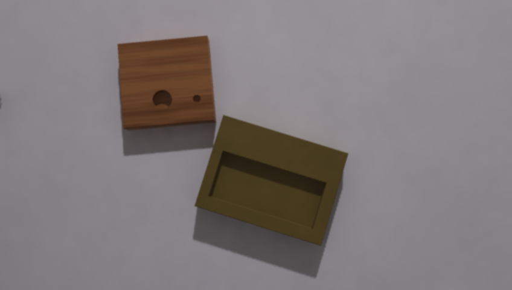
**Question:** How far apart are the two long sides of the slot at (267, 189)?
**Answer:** 3.8cm

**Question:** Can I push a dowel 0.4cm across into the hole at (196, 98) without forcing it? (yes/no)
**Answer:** yes

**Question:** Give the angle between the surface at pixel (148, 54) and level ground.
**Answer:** 0°

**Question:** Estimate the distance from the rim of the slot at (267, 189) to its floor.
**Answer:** 0.7cm

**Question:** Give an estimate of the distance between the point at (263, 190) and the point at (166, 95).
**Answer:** 11.3cm

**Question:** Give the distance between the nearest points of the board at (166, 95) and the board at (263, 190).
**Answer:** 0.6cm

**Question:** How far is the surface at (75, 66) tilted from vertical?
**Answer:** 90°

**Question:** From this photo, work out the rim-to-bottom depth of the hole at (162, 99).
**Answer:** 0.7cm

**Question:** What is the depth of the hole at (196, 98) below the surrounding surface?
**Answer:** 0.3cm

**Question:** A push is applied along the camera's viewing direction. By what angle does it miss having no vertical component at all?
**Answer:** 86°

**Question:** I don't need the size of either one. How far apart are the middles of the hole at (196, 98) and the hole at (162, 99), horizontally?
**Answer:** 2.8cm

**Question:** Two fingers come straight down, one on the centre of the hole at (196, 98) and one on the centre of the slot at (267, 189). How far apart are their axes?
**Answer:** 9.3cm

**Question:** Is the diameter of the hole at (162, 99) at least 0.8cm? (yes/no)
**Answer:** yes

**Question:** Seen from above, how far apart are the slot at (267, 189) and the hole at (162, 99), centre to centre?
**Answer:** 11.2cm

